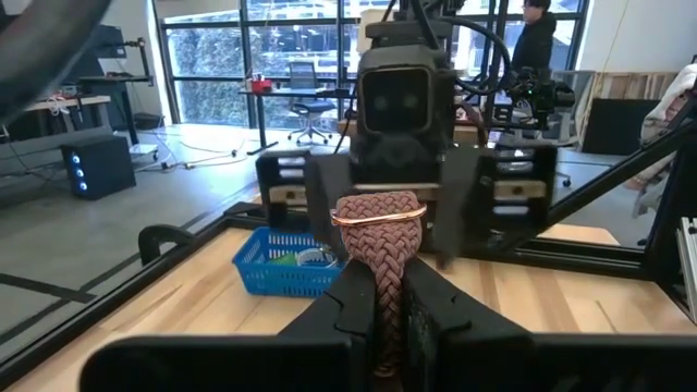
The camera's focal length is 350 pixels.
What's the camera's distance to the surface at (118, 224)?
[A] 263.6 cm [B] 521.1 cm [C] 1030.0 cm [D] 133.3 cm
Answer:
A
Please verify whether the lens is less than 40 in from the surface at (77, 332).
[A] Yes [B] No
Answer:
A
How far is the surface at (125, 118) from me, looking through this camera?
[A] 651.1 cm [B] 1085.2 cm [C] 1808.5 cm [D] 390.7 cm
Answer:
D
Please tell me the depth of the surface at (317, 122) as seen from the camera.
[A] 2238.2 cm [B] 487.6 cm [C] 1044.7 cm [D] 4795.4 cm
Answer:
B
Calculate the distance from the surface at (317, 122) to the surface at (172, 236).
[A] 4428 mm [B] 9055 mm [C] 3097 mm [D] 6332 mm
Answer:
A
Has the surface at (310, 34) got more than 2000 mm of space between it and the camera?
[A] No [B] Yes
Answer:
B
